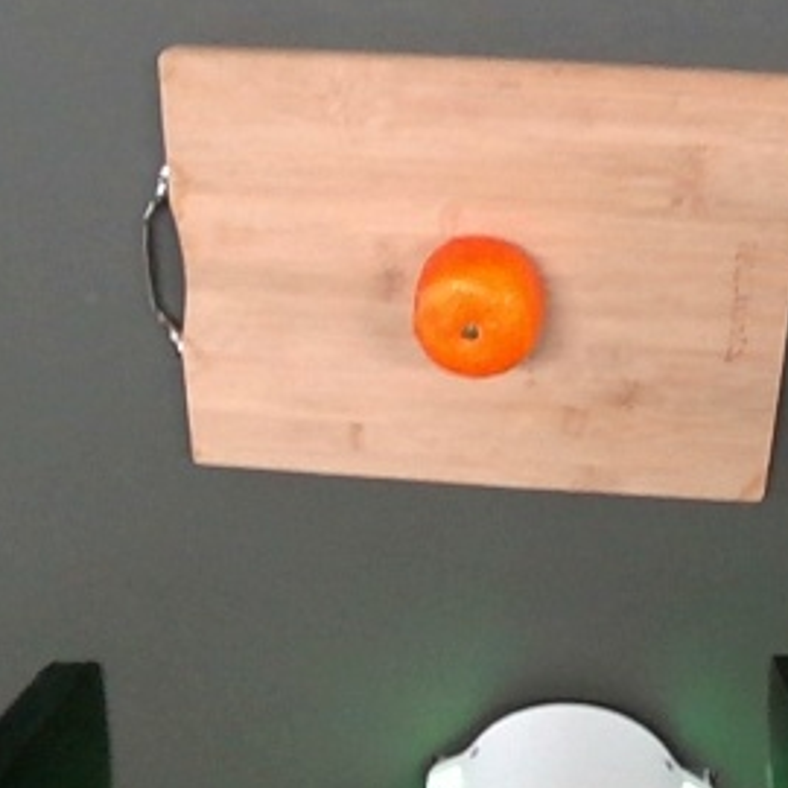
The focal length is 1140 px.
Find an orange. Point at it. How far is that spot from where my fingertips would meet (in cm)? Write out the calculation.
Where the fingertips would meet: at (442, 732), depth ≈ 16.4 cm
Orange: at (483, 290), depth ≈ 54.9 cm
Forward = object depth − fingertip depth = 54.9 − 16.4 = 38.5 cm
Right of the fingertips ≈ -0.4 cm
Down from the fingertips ≈ -6.9 cm
Distance = √(forward² + right² + down²) = √(38.5² + (-0.4)² + (-6.9)²) = 39.1 cm
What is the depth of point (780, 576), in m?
0.669
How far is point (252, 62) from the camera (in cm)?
57.0
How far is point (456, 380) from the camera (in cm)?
62.5
